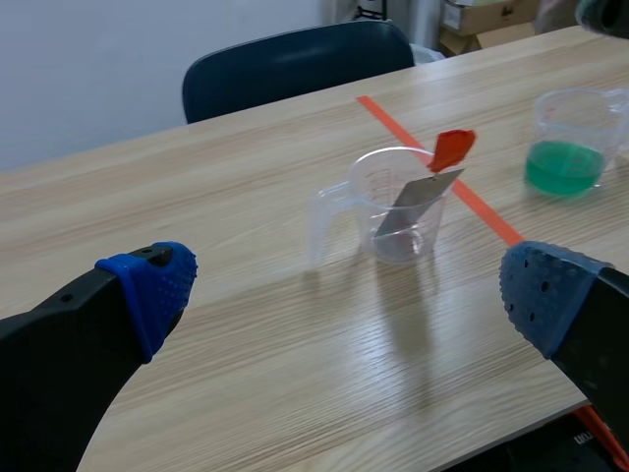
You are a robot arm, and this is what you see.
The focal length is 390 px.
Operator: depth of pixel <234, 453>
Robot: 0.272 meters.
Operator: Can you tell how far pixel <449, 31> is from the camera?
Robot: Approximately 2.356 meters.
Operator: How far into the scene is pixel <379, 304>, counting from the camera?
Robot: The camera is 0.351 meters from pixel <379, 304>.
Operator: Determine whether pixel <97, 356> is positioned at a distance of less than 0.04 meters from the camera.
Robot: no
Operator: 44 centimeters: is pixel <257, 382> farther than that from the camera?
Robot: no
